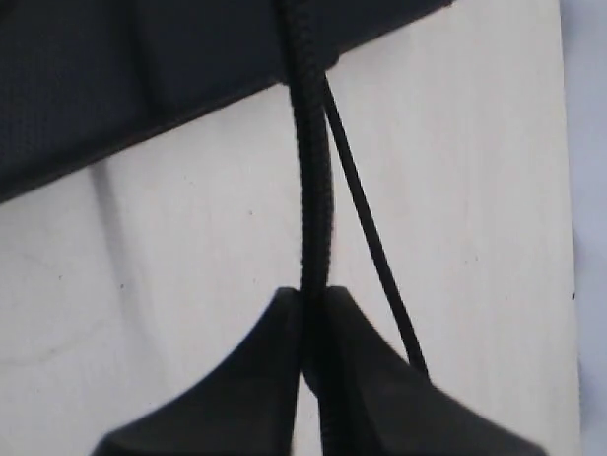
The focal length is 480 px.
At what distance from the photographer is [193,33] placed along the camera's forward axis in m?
0.153

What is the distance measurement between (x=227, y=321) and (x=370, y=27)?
15.0 cm

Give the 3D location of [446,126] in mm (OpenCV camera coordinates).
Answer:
(101, -71, 343)

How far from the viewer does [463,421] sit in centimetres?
6.3

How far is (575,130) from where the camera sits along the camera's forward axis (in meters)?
0.453

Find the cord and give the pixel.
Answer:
[304,190]

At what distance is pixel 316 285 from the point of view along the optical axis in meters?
0.114

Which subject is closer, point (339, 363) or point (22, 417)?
point (339, 363)

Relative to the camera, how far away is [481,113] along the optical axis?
0.369 meters

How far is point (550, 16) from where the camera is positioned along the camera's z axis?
1.391ft

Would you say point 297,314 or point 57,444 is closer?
point 297,314

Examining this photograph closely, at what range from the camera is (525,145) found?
0.415 metres

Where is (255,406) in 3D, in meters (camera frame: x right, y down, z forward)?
(-0.006, 0.024, 0.066)

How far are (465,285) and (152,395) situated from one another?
24.7 cm

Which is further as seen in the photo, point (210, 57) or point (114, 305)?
point (114, 305)

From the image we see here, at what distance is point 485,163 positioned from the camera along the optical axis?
1.241 ft

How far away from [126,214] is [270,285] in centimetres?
8.4

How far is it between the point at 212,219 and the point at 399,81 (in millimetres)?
157
